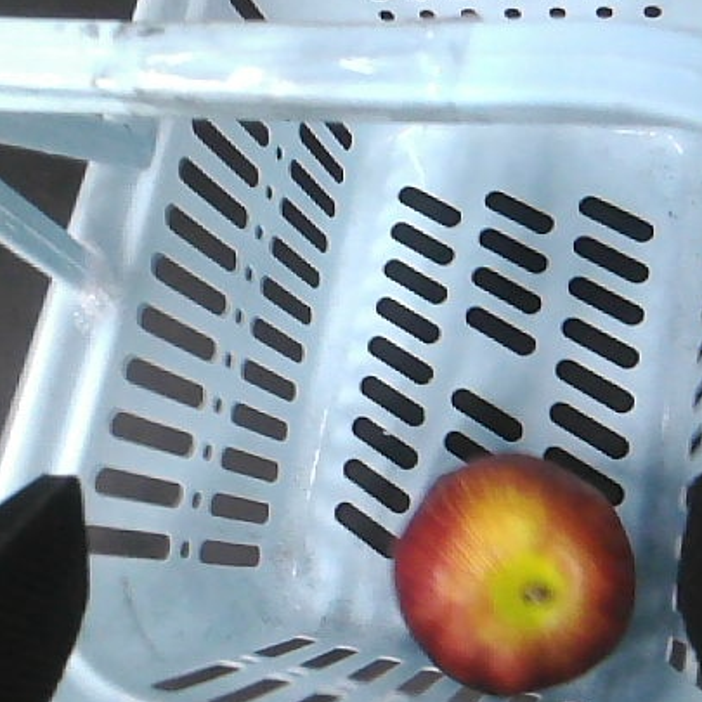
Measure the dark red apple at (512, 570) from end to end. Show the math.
Physical span ≈ 7.1 cm
Edges: (461, 469), (567, 680)
Span in pixels = sqrt((567 - 461)^2 + (680 - 469)^2) = 236 px
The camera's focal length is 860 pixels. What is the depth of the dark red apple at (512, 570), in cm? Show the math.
Distance from the camera = focal length * physical span / span in pixels = 860 * 7.1 / 236 = 25.9 cm
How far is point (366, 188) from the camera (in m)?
0.38
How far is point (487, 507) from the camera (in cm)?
27.3
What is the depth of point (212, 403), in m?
0.29
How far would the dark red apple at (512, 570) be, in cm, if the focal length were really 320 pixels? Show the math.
Distance from the camera = focal length * physical span / span in pixels = 320 * 7.1 / 236 = 9.6 cm
